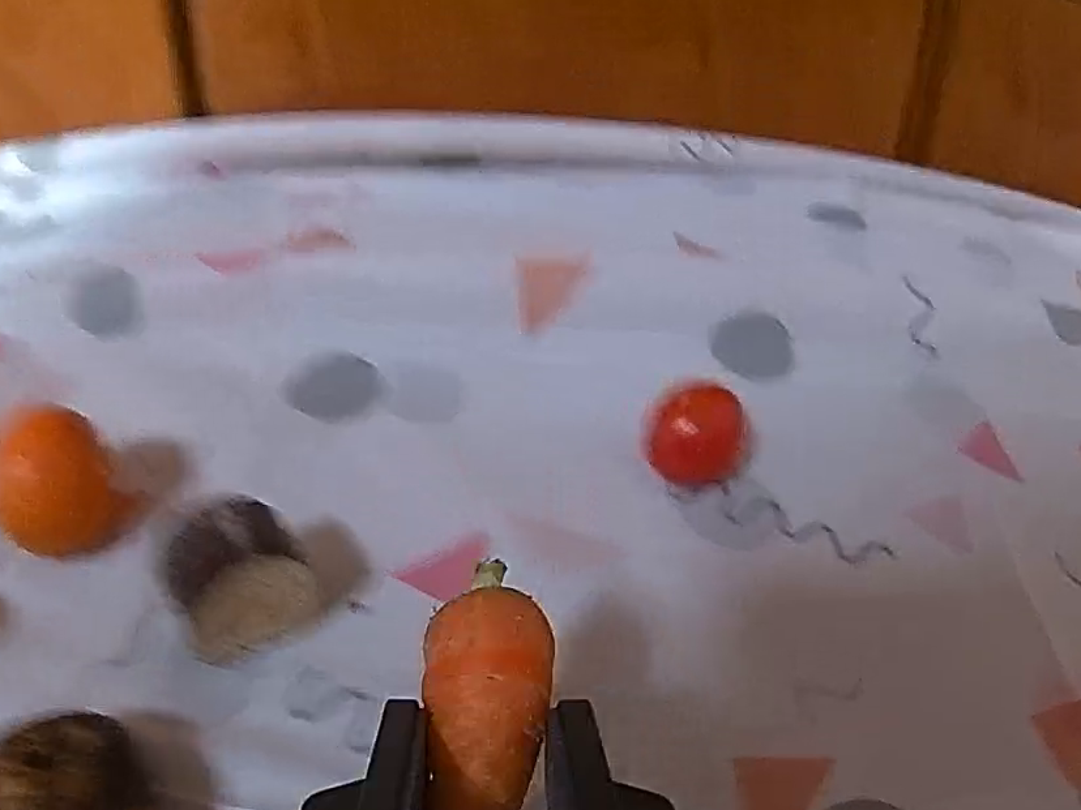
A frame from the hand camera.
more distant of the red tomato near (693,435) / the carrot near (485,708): The red tomato.
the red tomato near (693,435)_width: 0.029 meters.
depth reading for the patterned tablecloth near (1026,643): 0.183 meters.
